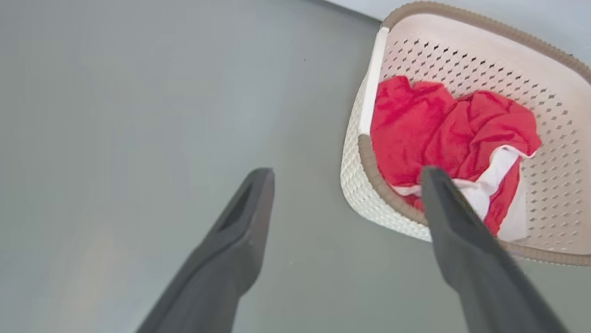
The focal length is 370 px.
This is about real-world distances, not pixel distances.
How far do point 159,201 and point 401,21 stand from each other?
1.090 ft

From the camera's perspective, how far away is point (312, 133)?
48.4 centimetres

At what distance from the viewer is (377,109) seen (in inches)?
19.04

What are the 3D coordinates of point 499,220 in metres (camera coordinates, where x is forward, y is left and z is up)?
(0.410, -0.241, -0.064)

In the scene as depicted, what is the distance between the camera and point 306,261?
1.458 ft

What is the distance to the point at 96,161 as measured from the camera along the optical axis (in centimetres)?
44.5

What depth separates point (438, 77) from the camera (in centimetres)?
47.6

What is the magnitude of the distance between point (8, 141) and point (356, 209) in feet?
1.267

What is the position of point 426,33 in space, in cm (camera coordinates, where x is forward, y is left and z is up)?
(41.1, -15.2, 15.7)

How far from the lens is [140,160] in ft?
1.481

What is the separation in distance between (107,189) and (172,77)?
15.1 centimetres

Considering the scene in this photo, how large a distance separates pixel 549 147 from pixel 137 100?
523 mm

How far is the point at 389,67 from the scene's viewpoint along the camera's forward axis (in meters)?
0.465

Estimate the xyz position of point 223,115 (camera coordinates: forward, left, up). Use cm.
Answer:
(47.6, 8.9, 6.4)

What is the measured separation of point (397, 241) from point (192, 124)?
29.4cm

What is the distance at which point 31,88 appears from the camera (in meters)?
0.451

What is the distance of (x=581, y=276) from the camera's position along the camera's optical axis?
499 millimetres
